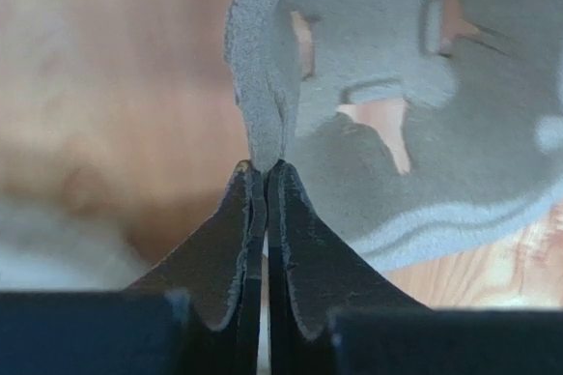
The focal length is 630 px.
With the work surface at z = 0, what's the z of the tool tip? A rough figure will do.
Around 4 in.
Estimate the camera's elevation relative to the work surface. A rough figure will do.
Around 9 in.
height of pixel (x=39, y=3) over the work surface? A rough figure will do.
Around 0 in.
